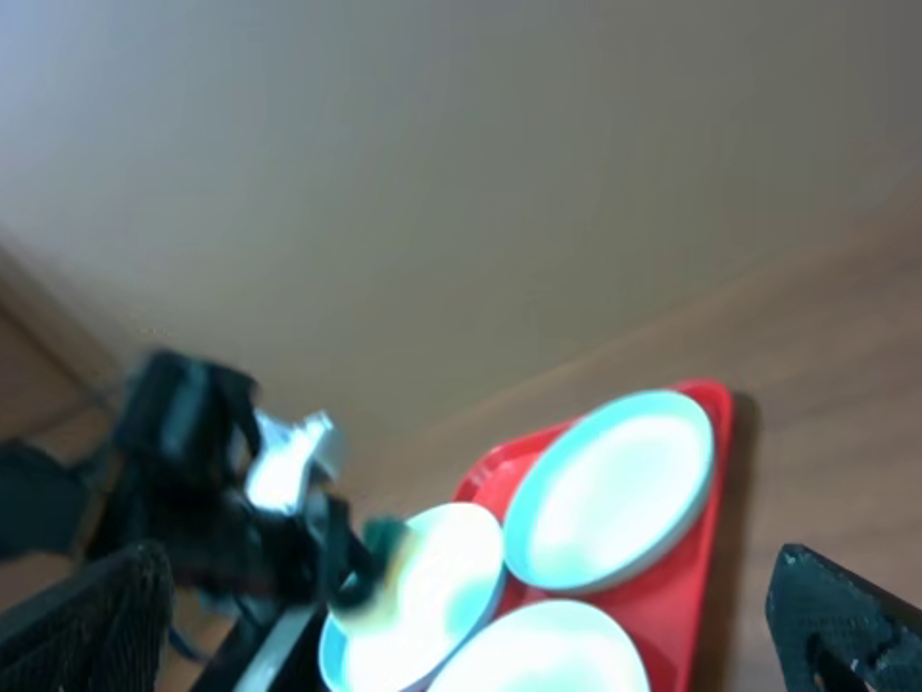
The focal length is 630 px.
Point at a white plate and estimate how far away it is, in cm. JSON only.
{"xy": [611, 496], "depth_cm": 46.9}
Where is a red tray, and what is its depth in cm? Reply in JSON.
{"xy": [654, 604], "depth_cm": 36.6}
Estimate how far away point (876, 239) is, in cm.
49.1
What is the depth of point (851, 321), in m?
0.436
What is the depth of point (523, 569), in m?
0.459
